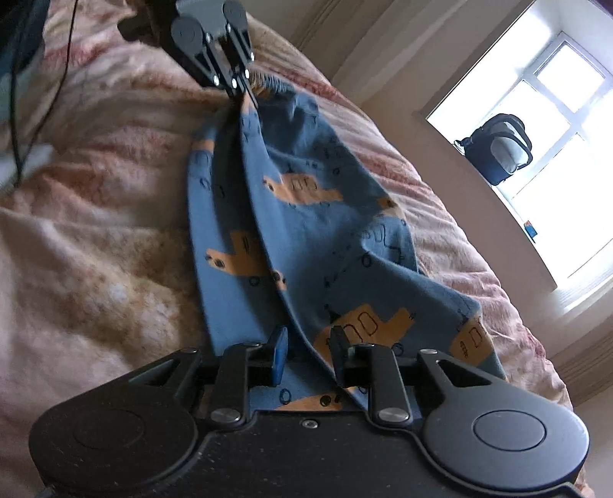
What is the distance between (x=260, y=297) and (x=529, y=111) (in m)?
2.428

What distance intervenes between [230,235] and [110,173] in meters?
0.114

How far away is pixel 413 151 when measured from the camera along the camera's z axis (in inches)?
61.57

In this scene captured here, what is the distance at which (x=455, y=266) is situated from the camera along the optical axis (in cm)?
35.8

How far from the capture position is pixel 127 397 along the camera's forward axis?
0.177ft

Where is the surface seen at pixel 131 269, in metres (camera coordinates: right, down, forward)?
(-0.112, 0.001, 0.152)

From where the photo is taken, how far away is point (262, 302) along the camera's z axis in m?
0.179

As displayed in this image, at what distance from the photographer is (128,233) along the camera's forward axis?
161mm

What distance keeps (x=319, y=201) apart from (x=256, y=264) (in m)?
0.107

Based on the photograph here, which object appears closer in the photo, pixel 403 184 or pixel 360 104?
pixel 403 184

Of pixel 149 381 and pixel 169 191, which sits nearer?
pixel 149 381

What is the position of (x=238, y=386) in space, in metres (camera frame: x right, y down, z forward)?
(-0.019, 0.032, 0.069)

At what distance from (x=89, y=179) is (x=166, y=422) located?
7.99 inches

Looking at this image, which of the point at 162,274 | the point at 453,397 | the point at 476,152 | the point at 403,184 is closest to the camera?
the point at 453,397

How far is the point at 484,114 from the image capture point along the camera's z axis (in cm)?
164.6

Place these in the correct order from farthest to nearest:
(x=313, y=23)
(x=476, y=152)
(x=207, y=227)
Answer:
(x=313, y=23)
(x=476, y=152)
(x=207, y=227)

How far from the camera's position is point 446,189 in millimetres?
1488

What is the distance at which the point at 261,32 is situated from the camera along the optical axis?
21.01 inches

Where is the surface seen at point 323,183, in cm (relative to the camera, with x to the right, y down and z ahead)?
(1.1, -8.9, 29.4)

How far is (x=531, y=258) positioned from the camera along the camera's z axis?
1.188 m

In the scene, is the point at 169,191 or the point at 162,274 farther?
the point at 169,191

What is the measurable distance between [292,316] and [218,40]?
31.2cm

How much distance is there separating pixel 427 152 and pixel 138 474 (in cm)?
179.4
